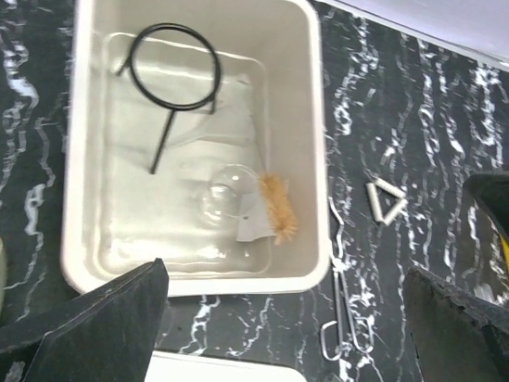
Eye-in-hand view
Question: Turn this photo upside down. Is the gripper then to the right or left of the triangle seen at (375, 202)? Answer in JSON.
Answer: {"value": "right"}

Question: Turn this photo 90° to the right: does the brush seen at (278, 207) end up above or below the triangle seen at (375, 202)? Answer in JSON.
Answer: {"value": "above"}

